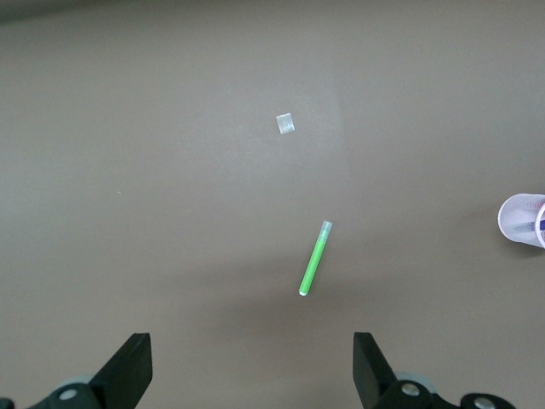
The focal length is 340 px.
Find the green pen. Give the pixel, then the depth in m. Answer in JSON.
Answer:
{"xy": [314, 269], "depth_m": 0.570}

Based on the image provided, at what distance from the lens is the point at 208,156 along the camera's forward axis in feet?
1.858

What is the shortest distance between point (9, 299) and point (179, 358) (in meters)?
0.319

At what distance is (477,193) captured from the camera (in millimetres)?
559

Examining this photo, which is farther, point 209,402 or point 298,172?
point 209,402

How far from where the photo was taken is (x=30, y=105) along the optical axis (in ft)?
1.855

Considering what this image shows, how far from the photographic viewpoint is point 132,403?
0.129 metres

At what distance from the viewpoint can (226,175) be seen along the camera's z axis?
1.866 ft

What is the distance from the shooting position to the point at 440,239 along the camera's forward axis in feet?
1.864

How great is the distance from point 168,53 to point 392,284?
530 mm

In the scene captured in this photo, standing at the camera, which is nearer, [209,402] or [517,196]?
[517,196]

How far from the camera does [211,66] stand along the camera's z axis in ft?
1.806

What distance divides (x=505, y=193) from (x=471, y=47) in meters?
0.242

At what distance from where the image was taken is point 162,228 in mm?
580

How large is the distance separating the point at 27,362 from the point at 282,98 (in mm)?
651

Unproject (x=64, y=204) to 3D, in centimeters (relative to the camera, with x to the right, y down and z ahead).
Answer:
(-35.5, 0.0, 58.1)

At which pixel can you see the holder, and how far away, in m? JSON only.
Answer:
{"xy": [527, 222], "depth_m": 0.498}

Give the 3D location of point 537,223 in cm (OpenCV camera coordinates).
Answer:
(36.9, 2.6, 47.0)
